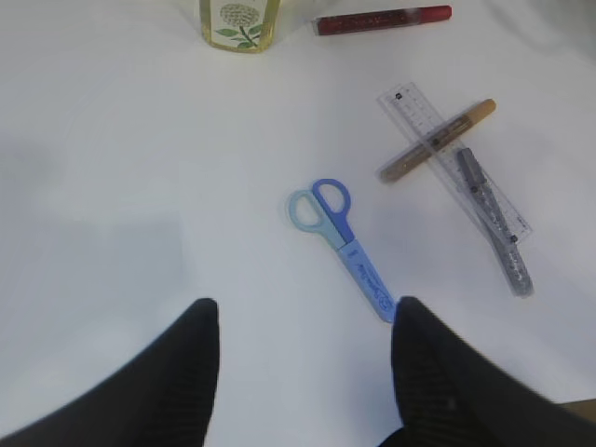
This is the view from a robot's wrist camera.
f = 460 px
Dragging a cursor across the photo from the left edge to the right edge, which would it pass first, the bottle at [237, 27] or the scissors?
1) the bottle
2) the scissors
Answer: 1)
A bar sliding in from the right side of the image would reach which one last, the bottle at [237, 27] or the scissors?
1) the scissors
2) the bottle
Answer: 2)
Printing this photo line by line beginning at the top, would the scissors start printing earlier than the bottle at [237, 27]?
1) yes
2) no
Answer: 2)
